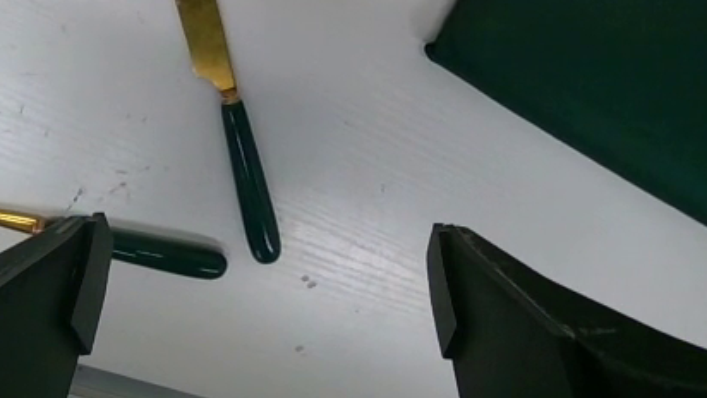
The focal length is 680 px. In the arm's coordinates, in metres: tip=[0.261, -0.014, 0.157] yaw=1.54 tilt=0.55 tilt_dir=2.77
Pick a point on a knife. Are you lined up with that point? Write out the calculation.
Knife: pixel (198, 9)
Spot straight below the gripper: (210, 78)
Offset right in the image ≈ -0.004 m
Offset up in the image ≈ 0.029 m
Image right, in the arm's axes = (cos(yaw), sin(yaw)) = (cos(1.54), sin(1.54)) = (0.031, 1.000)
Image up, in the arm's axes = (-sin(yaw), cos(yaw)) = (-1.000, 0.031)
Move = offset right × image right + offset up × image up = -0.004 × (0.031, 1.000) + 0.029 × (-1.000, 0.031) = (-0.029, -0.003) m
Goal = tip + move = (0.261, -0.014) + (-0.029, -0.003) = (0.232, -0.017) m
Distance to move = √((-0.029)² + (-0.003)²) = 0.029 m
Lined up (within 0.02 m)? 0.029 ≥ 0.02, so no
